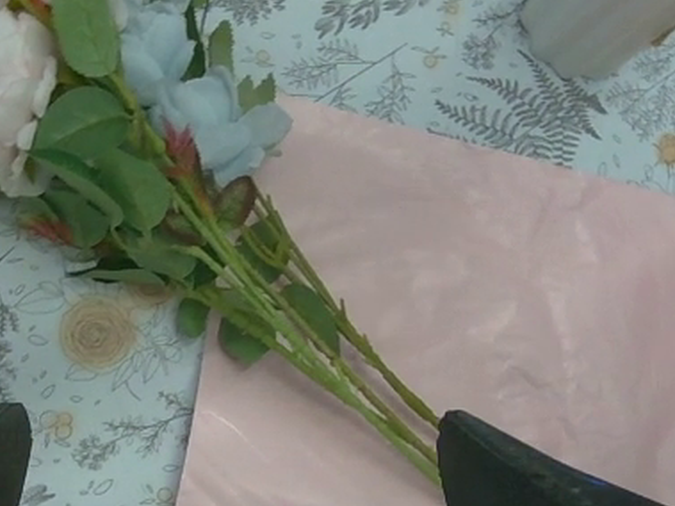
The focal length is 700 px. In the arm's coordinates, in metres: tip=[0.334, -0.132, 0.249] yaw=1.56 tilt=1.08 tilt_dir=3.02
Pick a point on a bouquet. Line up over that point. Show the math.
Bouquet: at (56, 81)
Going straight down, the gripper lands at: (150, 451)
Offset right in the picture: about -0.052 m
Offset up in the picture: about 0.149 m
Picture right, in the arm's axes = (cos(yaw), sin(yaw)) = (cos(1.56), sin(1.56)) = (0.011, 1.000)
Picture up, in the arm's axes = (-sin(yaw), cos(yaw)) = (-1.000, 0.011)
Move = offset right * picture right + offset up * picture up = -0.052 * (0.011, 1.000) + 0.149 * (-1.000, 0.011) = (-0.150, -0.050) m
Target = tip + move = (0.334, -0.132) + (-0.150, -0.050) = (0.184, -0.182) m
Distance to move = sqrt((-0.150)^2 + (-0.050)^2) = 0.158 m
Already lined up (within 0.02 m)? 0.158 >= 0.02, so no
